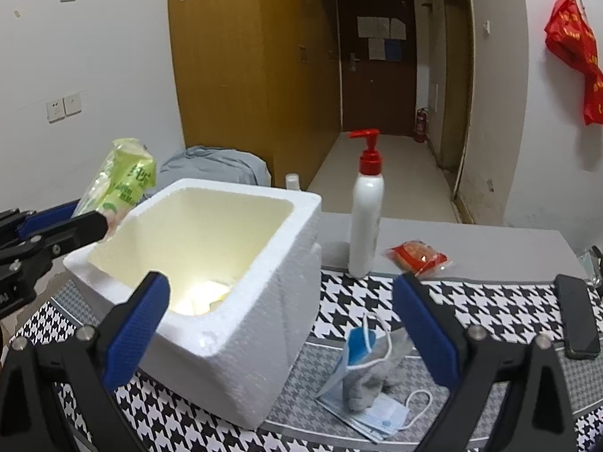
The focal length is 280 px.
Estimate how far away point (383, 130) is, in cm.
362.4
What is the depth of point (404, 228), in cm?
45.6
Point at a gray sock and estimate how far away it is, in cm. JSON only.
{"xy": [374, 376], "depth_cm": 17.1}
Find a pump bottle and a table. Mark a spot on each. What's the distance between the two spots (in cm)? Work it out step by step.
Pump bottle: at (365, 223), depth ~ 32.6 cm
Table: at (482, 245), depth ~ 38.1 cm
Gap across the image ~ 25.5 cm
Depth gap = 38.1 - 32.6 = 5.5 cm
Distance = sqrt(gap across the image**2 + depth gap**2) = sqrt(25.5**2 + 5.5**2) = 26.1 cm
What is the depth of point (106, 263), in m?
0.210
